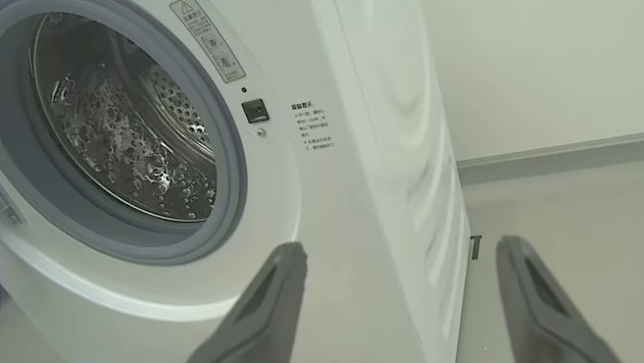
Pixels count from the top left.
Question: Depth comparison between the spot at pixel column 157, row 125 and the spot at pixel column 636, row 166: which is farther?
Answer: spot at pixel column 636, row 166

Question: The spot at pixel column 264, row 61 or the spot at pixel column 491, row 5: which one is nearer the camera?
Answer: spot at pixel column 264, row 61

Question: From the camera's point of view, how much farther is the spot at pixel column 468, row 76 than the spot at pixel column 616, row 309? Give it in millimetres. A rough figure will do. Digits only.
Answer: 324

